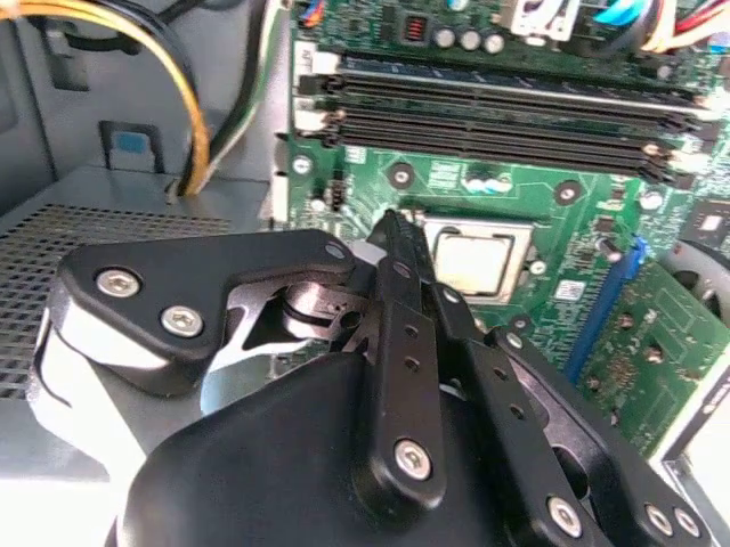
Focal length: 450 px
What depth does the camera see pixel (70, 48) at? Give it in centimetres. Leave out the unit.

17.6

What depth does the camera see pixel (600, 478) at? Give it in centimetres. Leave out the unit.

9.3

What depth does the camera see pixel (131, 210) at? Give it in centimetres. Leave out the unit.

17.5

